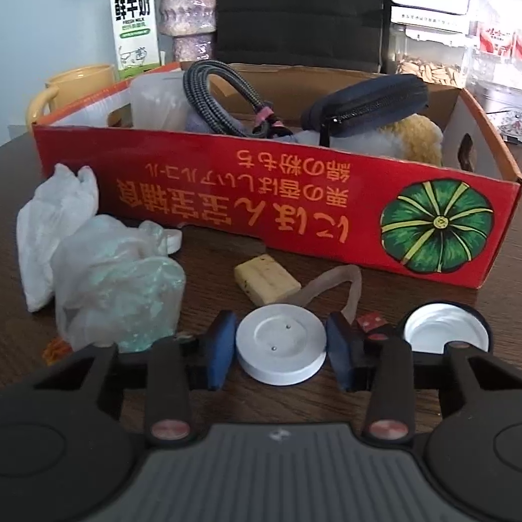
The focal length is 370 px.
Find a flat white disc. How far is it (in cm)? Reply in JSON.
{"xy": [280, 345], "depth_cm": 13.8}
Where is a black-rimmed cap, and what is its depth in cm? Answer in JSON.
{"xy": [445, 324], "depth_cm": 15.6}
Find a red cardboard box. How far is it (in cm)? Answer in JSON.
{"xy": [230, 192], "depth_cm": 20.7}
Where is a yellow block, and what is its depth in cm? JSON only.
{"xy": [266, 278], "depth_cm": 18.6}
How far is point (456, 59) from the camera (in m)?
0.412
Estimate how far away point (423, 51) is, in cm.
42.4
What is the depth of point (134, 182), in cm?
22.6
